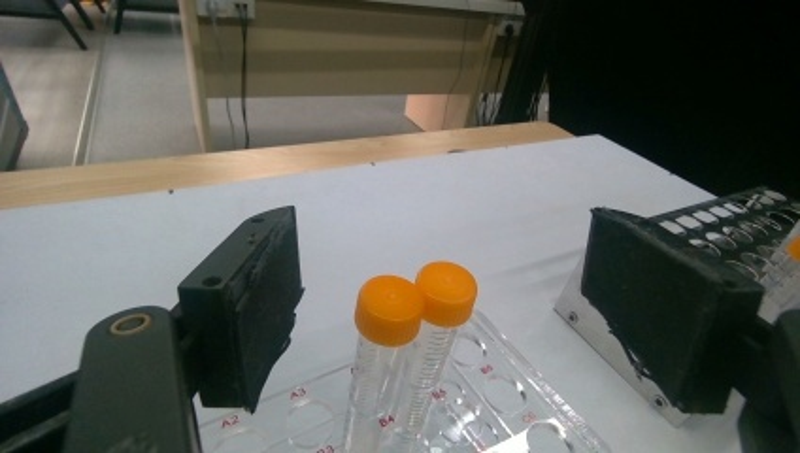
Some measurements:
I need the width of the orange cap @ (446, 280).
1.8 cm

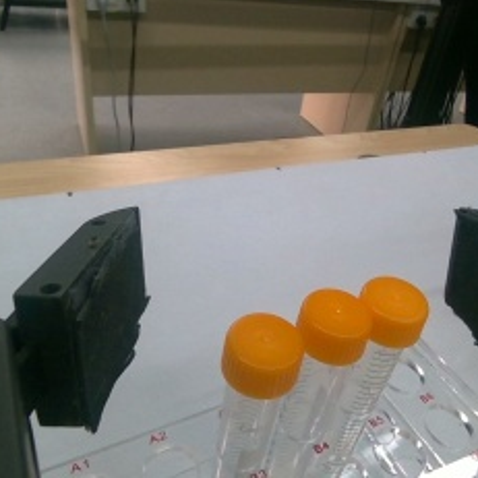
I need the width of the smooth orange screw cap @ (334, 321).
2.0 cm

